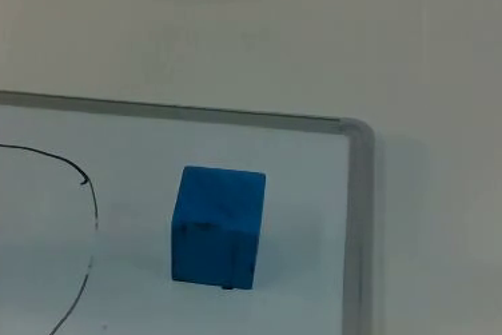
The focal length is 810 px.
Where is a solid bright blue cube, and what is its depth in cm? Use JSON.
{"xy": [220, 227], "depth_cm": 45.2}
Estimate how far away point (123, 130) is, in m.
0.588
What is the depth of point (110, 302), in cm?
48.3
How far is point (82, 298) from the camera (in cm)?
48.5
